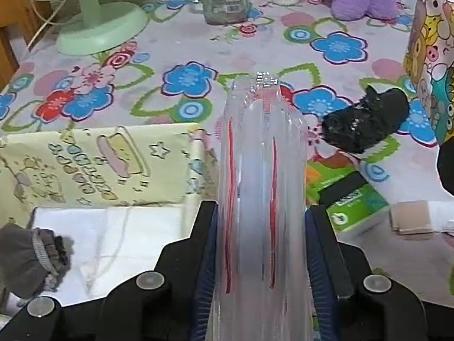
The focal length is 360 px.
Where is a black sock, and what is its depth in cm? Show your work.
Location: (365, 119)
Endpoints: (355, 103), (381, 141)
Size in pixels = √((381 − 355)² + (141 − 103)²) = 46 px
True size ≈ 4.8 cm
Distance from the camera = focal length × true size / size in pixels = 360 × 4.8 / 46 = 37.6 cm
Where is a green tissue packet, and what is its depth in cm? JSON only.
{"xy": [350, 197], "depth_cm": 28.6}
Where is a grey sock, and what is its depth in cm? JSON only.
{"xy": [31, 259], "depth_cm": 22.4}
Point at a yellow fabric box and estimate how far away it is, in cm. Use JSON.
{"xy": [66, 179], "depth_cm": 27.1}
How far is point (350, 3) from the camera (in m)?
0.565
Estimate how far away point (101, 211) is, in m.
0.295
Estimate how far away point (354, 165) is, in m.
0.342
